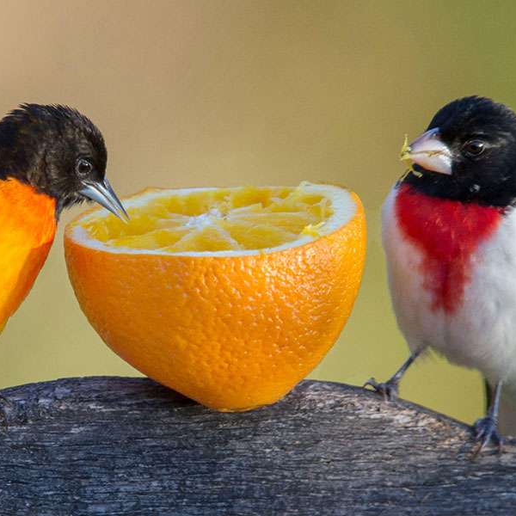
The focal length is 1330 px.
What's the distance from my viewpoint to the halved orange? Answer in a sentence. That's 315mm.
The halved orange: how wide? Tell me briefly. Best guess: 70mm.
